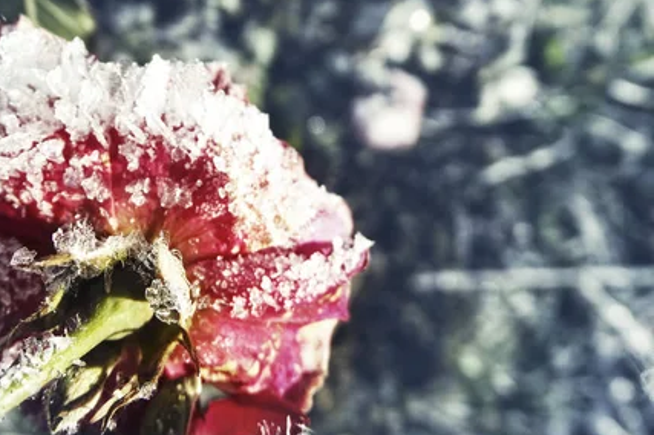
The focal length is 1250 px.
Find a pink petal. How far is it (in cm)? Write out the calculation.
Pixel: (259, 356)
Edge pixels: (176, 351), (327, 363)
Span in pixels = √((327 - 176)² + (363 - 351)²) = 151 px
Physical span ≈ 2.2 cm
Depth = focal length · physical span / span in pixels = 1250 · 2.2 / 151 = 18.2 cm
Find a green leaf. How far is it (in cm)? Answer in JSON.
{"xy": [45, 0], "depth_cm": 21.6}
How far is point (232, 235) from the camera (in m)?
0.173
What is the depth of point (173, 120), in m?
0.167
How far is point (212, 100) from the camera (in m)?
0.167
